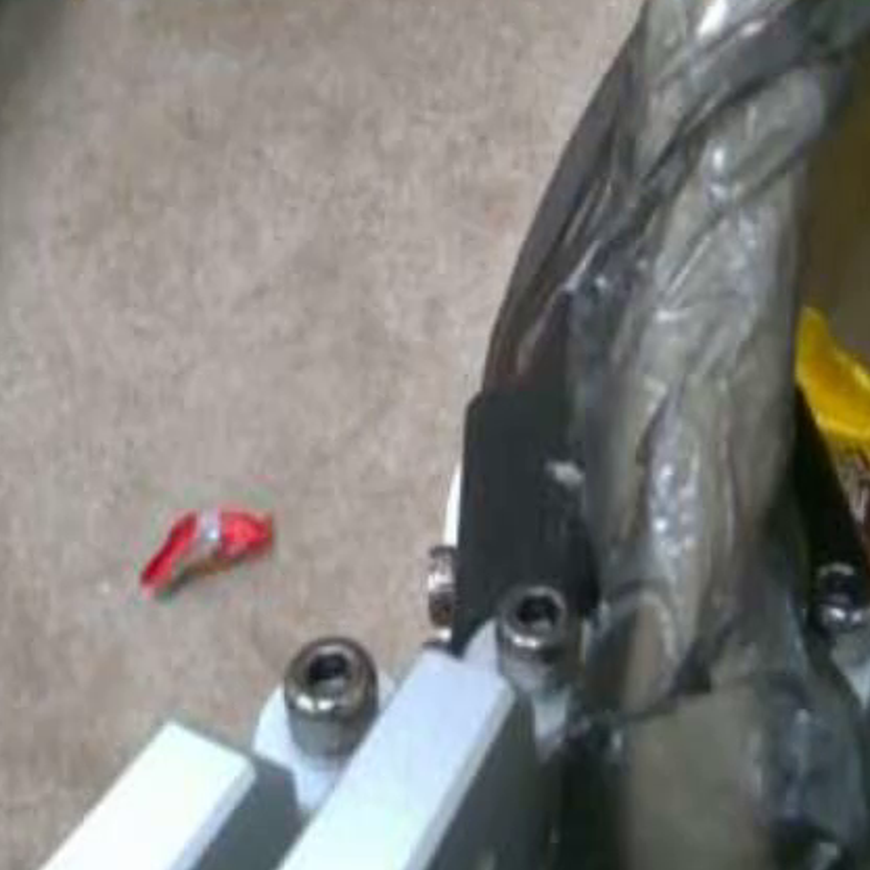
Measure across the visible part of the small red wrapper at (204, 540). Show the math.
Real size: about 7.4 cm
Endpoints: (144, 565), (268, 515)
Size in pixels = sqrt((268 - 144)^2 + (565 - 515)^2) = 134 px
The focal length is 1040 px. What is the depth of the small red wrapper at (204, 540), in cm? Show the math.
Distance = focal length * real size / size in pixels = 1040 * 7.4 / 134 = 57.4 cm
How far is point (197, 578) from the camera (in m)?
0.602
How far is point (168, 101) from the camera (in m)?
0.854
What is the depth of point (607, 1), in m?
0.909
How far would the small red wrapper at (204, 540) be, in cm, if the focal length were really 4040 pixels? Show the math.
Distance = focal length * real size / size in pixels = 4040 * 7.4 / 134 = 223.1 cm
